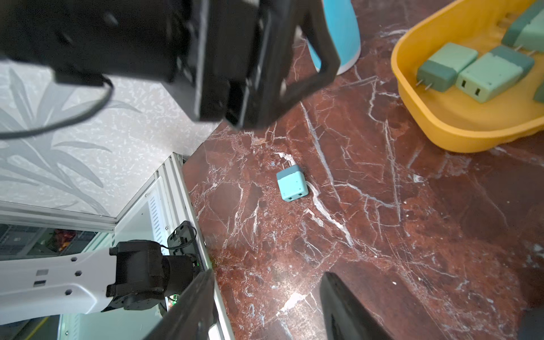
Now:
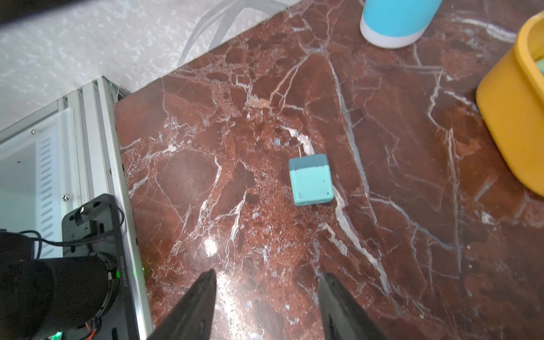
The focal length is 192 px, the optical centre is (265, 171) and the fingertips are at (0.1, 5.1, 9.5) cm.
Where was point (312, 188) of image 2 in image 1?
[290, 188]
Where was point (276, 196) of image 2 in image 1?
[276, 199]
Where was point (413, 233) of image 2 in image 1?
[365, 202]
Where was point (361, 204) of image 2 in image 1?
[328, 191]
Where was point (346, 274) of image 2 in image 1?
[323, 239]
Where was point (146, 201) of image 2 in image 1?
[205, 220]
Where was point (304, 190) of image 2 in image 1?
[285, 190]
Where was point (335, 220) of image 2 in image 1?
[313, 205]
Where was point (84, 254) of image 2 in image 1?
[180, 254]
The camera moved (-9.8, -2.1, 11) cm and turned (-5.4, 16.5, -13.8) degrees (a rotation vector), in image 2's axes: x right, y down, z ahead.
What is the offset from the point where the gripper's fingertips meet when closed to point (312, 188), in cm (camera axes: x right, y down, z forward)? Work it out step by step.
Match in image 1: (290, 188)
Lens distortion: small
Corrected for the turn = (290, 188) rotated by (5.4, -16.5, 13.8) degrees = (232, 169)
Shift in x = 232 - 312 = -80 px
Pixels from centre = 232 - 265 = -33 px
Depth = (focal length * move right - pixels from centre * move ahead) / shift = (192 * (-9.8) - (-33) * 11) / (-80) = (-1881.6 - (-363)) / (-80) = -1518.6 / (-80) = 19.0 cm
Right of the camera = (x - centre x) * depth / focal length = (312 - 265) * 19.0 / 192 = 4.7 cm
Down from the camera = (y - centre y) * depth / focal length = (188 - 171) * 19.0 / 192 = 1.7 cm
Offset = (right, down, depth) - fingertips = (4.7, 1.7, 19.0) - (0.1, 5.1, 9.5) = (4.6, -3.4, 9.5) cm
Would closing now pinch that exact spot? no
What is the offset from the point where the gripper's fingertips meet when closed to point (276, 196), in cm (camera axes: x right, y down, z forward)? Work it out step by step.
Match in image 1: (276, 199)
Lens distortion: small
Corrected for the turn = (276, 199) rotated by (5.4, -16.5, 13.8) degrees = (216, 176)
Shift in x = 216 - 276 = -60 px
Pixels from centre = 216 - 265 = -49 px
Depth = (focal length * move right - pixels from centre * move ahead) / shift = (192 * (-9.8) - (-49) * 11) / (-60) = (-1881.6 - (-539)) / (-60) = -1342.6 / (-60) = 22.4 cm
Right of the camera = (x - centre x) * depth / focal length = (276 - 265) * 22.4 / 192 = 1.3 cm
Down from the camera = (y - centre y) * depth / focal length = (196 - 171) * 22.4 / 192 = 2.9 cm
Offset = (right, down, depth) - fingertips = (1.3, 2.9, 22.4) - (0.1, 5.1, 9.5) = (1.2, -2.2, 12.9) cm
Would closing now pinch that exact spot? no
